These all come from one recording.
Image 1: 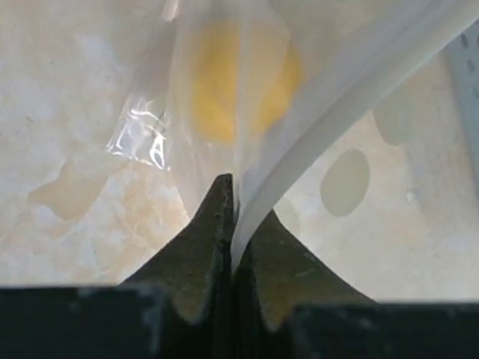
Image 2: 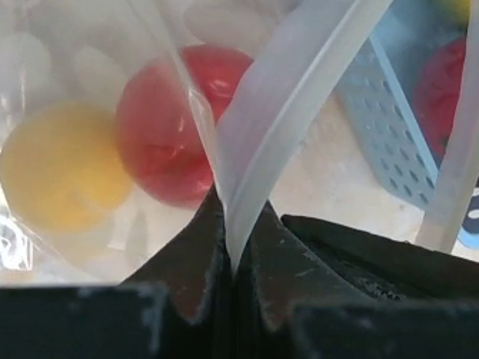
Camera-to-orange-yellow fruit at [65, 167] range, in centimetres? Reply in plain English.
From where the picture was taken, the orange-yellow fruit at [65, 167] is about 29.6 cm away.
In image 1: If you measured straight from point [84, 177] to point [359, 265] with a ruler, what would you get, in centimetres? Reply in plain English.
From point [84, 177] to point [359, 265] it is 17.3 cm.
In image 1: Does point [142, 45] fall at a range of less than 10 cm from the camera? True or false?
False.
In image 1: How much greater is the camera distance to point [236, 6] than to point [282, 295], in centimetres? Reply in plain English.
Measured from the camera, point [236, 6] sits behind point [282, 295] by 19.5 cm.
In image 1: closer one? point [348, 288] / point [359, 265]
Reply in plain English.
In the depth comparison of point [348, 288] and point [359, 265], the closer one is point [348, 288].
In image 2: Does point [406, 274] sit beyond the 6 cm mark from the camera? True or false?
True.
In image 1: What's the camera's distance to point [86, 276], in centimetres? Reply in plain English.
Point [86, 276] is at a depth of 31.6 cm.
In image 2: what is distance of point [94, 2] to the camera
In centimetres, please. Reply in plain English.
Seen from the camera, point [94, 2] lies at a depth of 28.6 cm.
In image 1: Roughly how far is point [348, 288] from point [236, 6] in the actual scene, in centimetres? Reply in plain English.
Point [348, 288] and point [236, 6] sit about 21.7 cm from each other.
